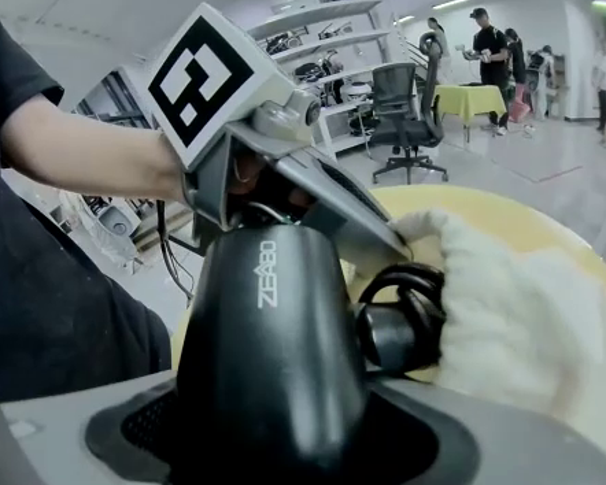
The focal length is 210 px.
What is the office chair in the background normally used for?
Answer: It's normally used for sitting on, for example while working at a desk.
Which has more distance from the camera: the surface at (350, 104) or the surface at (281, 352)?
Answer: The surface at (350, 104).
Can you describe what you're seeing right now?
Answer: I see a glossy black object with white lettering up close, a person's arm by a grey device, a cream cloth on a yellow surface, and a bright room with shelves, a chair and people behind.
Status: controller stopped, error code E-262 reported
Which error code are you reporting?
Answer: I'm reporting error code E-262.
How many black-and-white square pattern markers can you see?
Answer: Just one.
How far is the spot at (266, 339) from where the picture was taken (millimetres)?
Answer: 81 millimetres.
